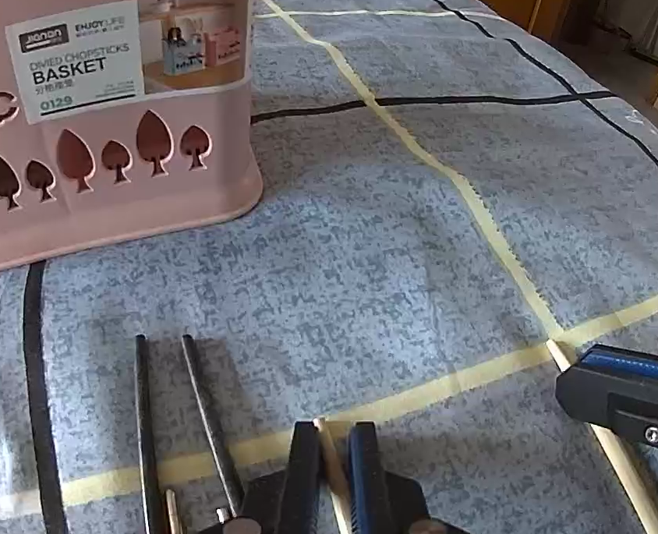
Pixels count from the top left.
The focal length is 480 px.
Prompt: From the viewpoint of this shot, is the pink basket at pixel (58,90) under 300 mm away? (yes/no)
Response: Yes

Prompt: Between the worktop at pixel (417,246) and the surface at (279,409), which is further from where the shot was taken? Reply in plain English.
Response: the worktop at pixel (417,246)

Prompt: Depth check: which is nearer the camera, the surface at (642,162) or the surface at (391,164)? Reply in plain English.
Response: I'd say the surface at (391,164).

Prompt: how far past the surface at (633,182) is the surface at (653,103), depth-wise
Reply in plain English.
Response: The surface at (653,103) is 2002 mm farther back.

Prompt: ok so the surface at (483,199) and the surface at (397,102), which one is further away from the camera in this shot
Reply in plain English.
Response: That's the surface at (397,102).

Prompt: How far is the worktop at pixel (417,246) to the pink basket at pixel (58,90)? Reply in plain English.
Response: Estimated: 132 mm.

